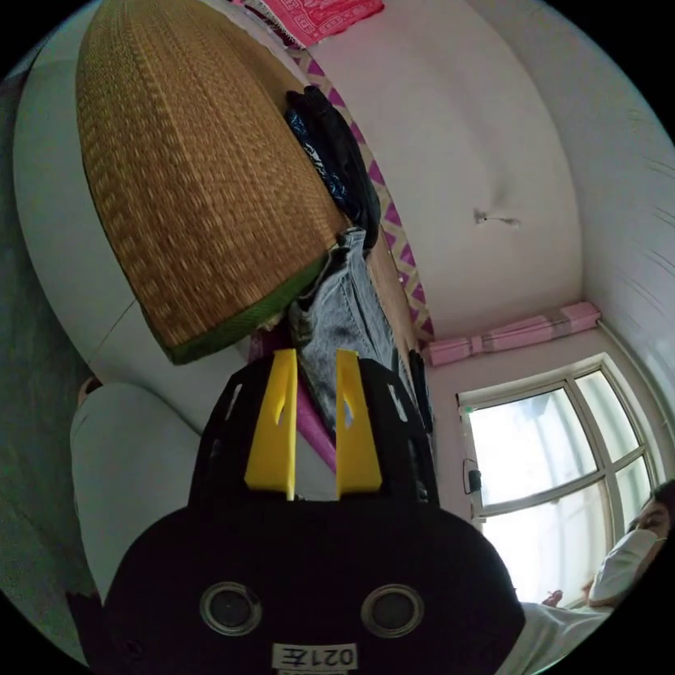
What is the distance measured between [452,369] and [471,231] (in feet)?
5.004

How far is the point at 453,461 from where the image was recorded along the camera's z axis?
1676 millimetres

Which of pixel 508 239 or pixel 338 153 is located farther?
pixel 508 239

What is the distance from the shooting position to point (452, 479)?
155.4 cm

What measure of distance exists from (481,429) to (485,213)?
2.186m

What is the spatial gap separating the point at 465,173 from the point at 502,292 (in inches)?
55.21

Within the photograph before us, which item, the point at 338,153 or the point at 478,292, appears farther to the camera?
the point at 478,292

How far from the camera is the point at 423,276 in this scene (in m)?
2.470

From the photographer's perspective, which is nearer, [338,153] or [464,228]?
[338,153]

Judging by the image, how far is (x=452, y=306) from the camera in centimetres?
258.4

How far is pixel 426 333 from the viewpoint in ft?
9.290

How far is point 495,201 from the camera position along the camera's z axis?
1.804m

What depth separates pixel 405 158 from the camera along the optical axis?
1.802m

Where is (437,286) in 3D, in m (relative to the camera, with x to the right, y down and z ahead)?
(1.158, -0.594, 2.499)

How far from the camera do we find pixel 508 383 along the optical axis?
203.2cm

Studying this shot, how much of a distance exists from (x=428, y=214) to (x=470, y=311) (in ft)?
4.125

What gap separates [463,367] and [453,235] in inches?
56.97

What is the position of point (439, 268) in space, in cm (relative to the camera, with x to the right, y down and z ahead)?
(114.6, -77.2, 237.8)

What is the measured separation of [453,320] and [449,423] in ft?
4.235

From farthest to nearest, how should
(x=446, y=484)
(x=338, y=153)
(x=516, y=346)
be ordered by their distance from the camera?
(x=516, y=346) > (x=446, y=484) > (x=338, y=153)

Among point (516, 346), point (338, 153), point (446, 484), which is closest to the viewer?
point (338, 153)

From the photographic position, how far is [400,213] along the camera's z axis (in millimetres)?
2141

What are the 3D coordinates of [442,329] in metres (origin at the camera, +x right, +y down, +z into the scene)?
(1.334, -0.111, 2.768)
